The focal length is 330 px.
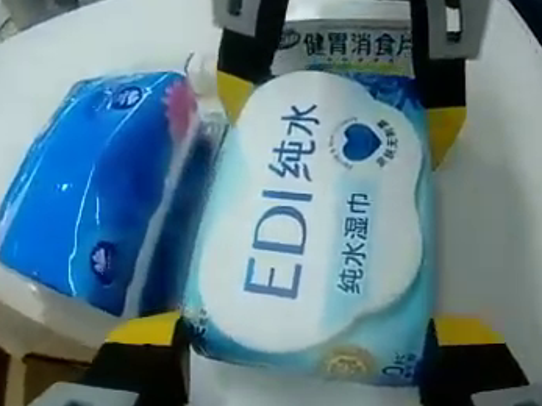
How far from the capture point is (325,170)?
0.383ft

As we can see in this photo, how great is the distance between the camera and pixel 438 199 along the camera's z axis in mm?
168

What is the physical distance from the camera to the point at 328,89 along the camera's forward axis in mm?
130

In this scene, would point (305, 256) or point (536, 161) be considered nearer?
point (305, 256)

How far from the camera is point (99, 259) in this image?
12.2 cm

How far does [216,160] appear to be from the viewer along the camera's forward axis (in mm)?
214

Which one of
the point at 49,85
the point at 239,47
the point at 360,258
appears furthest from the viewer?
the point at 49,85

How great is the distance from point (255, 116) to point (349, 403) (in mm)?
134

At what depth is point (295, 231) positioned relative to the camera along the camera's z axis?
0.109 metres

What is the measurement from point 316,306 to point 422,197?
5.3cm

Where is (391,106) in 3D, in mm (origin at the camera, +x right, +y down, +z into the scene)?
(49, -39, 124)

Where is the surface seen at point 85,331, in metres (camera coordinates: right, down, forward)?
(-0.112, 0.078, 0.164)

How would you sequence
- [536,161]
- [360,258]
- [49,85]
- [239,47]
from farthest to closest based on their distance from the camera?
[49,85], [536,161], [239,47], [360,258]

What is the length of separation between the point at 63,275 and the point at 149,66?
238mm

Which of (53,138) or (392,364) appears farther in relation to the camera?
(53,138)

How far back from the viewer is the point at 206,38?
0.960 feet

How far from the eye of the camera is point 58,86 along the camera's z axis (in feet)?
1.032

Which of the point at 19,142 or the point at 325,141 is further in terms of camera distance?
the point at 19,142

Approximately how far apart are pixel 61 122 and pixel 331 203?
15.4 centimetres

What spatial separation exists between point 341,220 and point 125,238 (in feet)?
0.306

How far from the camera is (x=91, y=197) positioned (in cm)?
13.2

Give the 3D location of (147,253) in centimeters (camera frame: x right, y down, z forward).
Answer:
(-6.0, 2.5, 15.2)

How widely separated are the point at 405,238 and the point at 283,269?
41 mm
